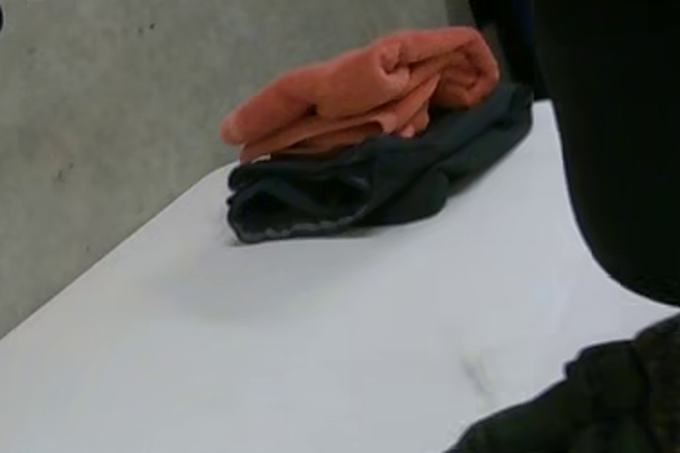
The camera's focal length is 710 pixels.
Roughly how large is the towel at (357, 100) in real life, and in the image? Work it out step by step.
Physical size ≈ 23.8 cm
Opposite edges: (240, 144), (489, 53)
Apparent size = √((489 − 240)² + (144 − 53)²) = 265 px
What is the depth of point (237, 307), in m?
0.56
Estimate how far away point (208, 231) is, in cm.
74.8
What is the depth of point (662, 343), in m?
0.16
